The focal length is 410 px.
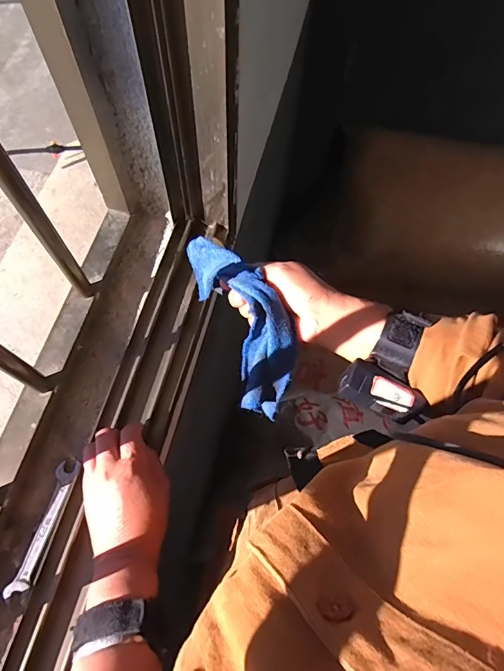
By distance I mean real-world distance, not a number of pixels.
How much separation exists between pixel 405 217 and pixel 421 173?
0.453ft

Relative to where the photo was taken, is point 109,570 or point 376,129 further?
point 376,129

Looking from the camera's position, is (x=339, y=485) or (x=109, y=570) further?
(x=109, y=570)

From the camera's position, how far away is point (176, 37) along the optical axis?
32.8cm

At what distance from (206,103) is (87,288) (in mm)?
242

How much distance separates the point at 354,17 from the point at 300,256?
64.5 centimetres

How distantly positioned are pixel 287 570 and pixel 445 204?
4.024 feet

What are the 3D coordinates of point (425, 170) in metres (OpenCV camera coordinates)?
(0.498, -0.474, 1.173)

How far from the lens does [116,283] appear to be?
0.54 m

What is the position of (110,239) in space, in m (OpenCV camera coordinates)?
(-0.184, -0.124, 0.529)

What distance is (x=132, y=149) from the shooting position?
0.48 metres

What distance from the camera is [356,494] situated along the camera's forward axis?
228 mm

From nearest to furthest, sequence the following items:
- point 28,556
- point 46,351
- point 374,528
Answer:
point 374,528
point 28,556
point 46,351

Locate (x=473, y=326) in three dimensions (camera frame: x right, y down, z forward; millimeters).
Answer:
(184, -8, 338)

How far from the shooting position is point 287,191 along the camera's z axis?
4.205 feet

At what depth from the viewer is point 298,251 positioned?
4.517 ft

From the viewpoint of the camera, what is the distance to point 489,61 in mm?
1462

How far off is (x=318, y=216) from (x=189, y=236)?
2.837ft

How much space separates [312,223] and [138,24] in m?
1.05

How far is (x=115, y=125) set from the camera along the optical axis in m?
0.45

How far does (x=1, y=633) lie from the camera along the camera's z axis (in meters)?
0.38

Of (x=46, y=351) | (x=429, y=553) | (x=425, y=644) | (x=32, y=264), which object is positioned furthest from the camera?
(x=32, y=264)
